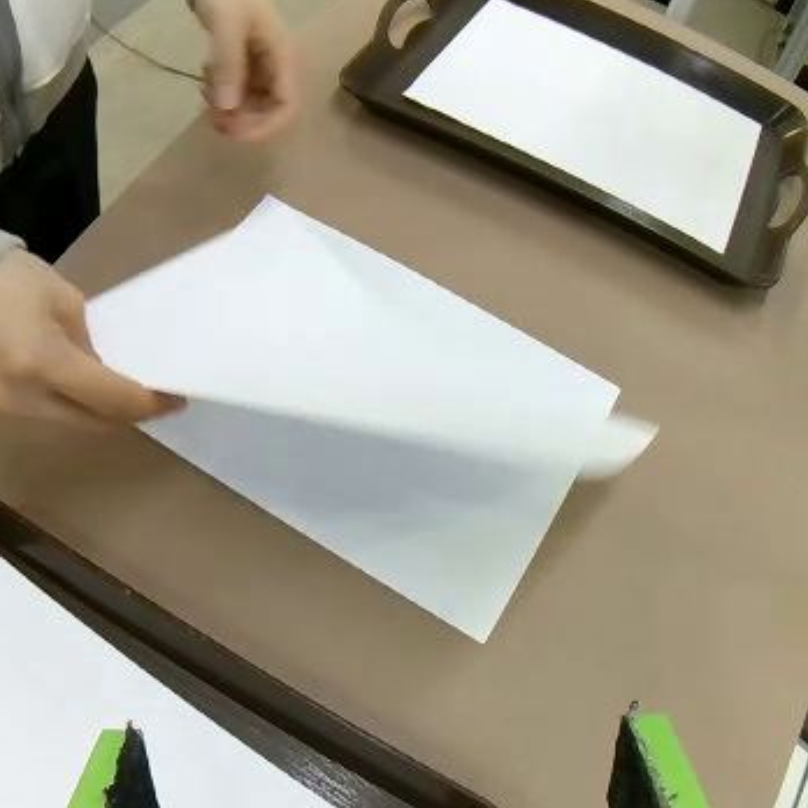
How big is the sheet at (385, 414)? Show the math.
Real span ≈ 31.9 cm
Edge pixels: (151, 270), (552, 517)
Apparent span = √((552 - 151)² + (517 - 270)²) = 471 px
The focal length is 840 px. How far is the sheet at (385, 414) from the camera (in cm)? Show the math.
Distance from the camera = focal length × real span / apparent span = 840 × 31.9 / 471 = 56.9 cm
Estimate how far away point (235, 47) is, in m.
0.48
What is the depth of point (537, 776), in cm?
45.0
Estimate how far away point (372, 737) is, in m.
0.42
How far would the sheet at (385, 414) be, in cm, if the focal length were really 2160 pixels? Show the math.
Distance from the camera = focal length × real span / apparent span = 2160 × 31.9 / 471 = 146.3 cm
